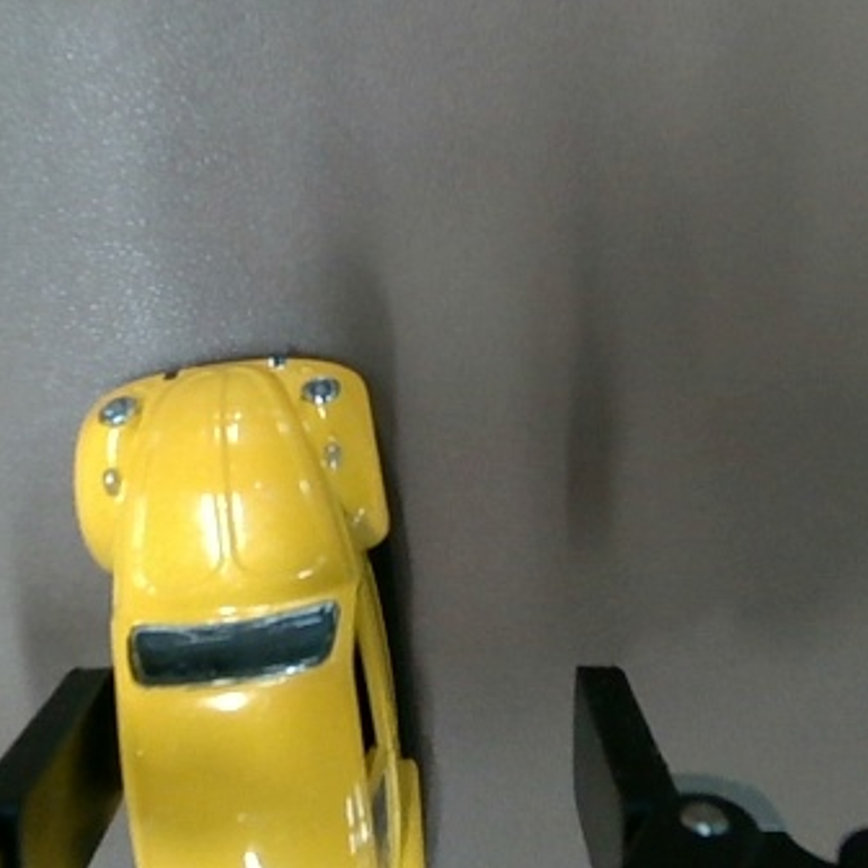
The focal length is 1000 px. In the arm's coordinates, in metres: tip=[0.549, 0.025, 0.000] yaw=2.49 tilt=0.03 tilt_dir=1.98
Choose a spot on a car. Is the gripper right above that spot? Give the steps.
Car: at (342, 804)
Going straight down, the gripper lands at: (348, 704)
Error right in the picture ≈ 0.000 m
Error up in the picture ≈ -0.002 m
Picture right, in the arm's axes = (cos(yaw), sin(yaw)) = (cos(2.49), sin(2.49)) = (-0.795, 0.606)
Picture up, in the arm's axes = (-sin(yaw), cos(yaw)) = (-0.606, -0.795)
Move = error right · picture right + error up · picture up = 0.000 · (-0.795, 0.606) + (-0.002) · (-0.606, -0.795) = (0.001, 0.002) m
New position = tip + move = (0.549, 0.025) + (0.001, 0.002) = (0.550, 0.027) m
Length of the move = √(0.001² + 0.002²) = 0.002 m
Lined up (within 0.02 m)? 0.002 < 0.02, so yes
